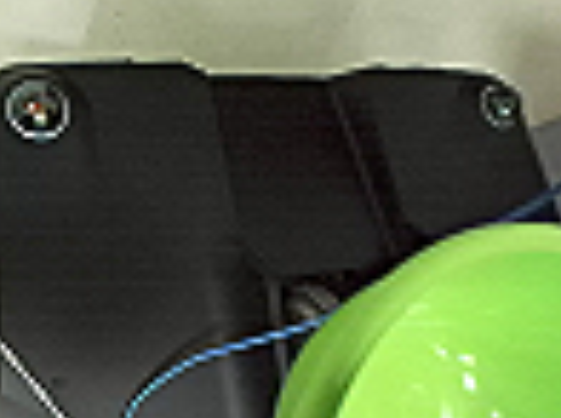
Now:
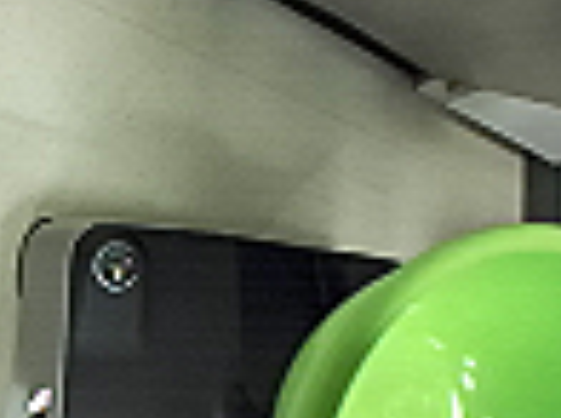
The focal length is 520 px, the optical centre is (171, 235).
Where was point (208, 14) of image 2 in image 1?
out of view
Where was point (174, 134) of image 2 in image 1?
out of view
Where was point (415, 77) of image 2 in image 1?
out of view
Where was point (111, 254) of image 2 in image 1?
[26, 92]
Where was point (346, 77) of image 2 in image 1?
out of view
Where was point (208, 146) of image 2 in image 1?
[186, 5]
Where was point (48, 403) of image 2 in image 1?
out of view
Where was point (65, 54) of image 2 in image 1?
out of view
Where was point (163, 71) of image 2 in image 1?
out of view
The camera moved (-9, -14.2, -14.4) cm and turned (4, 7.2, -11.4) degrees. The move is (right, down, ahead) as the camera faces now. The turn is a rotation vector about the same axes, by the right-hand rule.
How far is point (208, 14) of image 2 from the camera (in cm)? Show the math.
Match in image 1: out of view, so can't triangulate
Estimated depth ≈ 107.1 cm
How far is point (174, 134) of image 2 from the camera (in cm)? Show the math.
Match in image 1: out of view, so can't triangulate
Estimated depth ≈ 100.1 cm
